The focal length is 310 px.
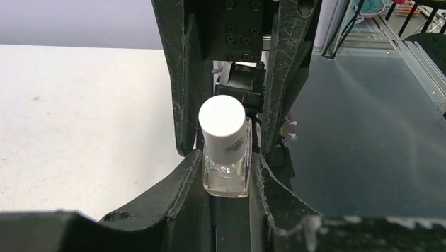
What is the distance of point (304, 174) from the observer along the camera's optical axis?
53.0 cm

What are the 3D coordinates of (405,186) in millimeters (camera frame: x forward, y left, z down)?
(524, -325, 107)

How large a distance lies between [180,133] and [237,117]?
2.44 inches

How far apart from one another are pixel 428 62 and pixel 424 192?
17.21 inches

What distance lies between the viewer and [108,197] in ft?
1.582

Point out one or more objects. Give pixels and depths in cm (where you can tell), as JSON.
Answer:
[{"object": "small clear polish bottle", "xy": [226, 163]}, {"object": "white cap", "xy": [221, 124], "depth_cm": 9.9}]

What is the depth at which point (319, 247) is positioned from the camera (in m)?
0.033

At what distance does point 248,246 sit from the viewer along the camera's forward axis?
0.440 m

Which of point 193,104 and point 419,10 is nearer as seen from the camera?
point 193,104

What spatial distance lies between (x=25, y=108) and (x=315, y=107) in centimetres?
57.6

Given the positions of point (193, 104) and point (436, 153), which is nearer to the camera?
point (193, 104)

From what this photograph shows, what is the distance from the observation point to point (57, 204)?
1.542ft

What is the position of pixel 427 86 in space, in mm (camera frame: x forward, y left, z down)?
(716, -498, -96)

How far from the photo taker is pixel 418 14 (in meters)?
2.093

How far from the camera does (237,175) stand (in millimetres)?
130

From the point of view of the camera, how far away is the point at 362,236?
0.104 feet

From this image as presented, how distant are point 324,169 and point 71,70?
1.873ft
